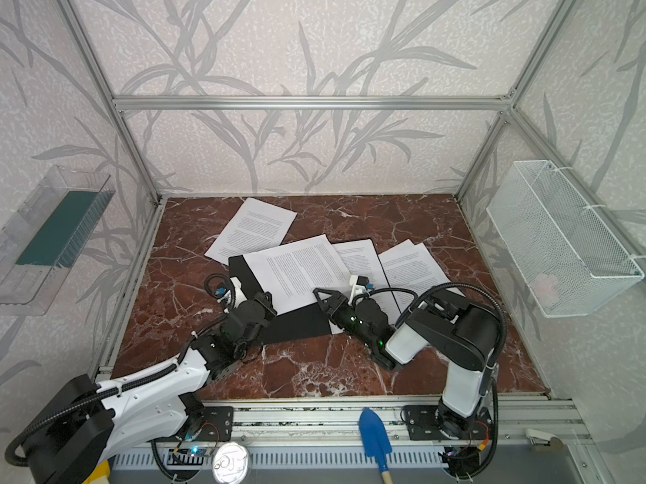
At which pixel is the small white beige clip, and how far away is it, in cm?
(534, 437), 72.2 cm
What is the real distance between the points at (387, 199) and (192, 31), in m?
0.85
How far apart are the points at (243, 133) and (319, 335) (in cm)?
68.3
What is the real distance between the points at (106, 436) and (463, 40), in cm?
113.4
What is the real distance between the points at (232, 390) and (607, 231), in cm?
91.1
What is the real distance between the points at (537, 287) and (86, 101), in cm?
124.3
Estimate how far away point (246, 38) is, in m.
0.85
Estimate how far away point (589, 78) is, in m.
0.74
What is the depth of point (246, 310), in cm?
63.9
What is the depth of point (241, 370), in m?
0.84
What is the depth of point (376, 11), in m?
0.80
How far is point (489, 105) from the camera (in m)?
0.96
